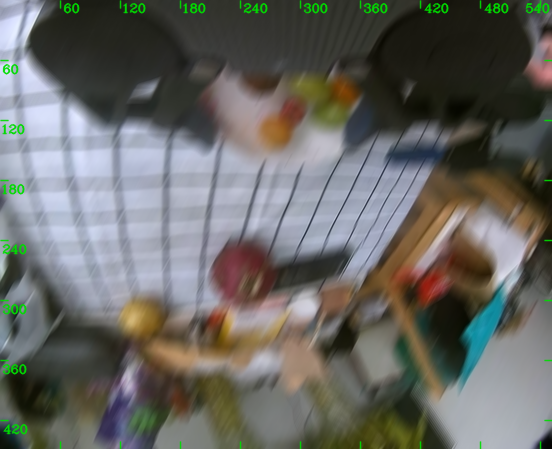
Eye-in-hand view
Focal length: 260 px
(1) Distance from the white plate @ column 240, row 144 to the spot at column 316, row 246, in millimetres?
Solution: 238 mm.
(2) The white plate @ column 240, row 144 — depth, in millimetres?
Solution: 200 mm.
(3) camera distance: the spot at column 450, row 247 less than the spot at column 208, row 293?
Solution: No.
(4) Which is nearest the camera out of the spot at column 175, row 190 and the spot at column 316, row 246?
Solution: The spot at column 175, row 190.
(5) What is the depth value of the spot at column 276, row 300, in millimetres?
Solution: 425 mm.
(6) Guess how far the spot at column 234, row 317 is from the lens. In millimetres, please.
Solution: 385 mm.
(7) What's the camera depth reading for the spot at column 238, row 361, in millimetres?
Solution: 359 mm.
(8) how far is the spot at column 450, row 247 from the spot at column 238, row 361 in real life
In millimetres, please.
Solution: 768 mm.
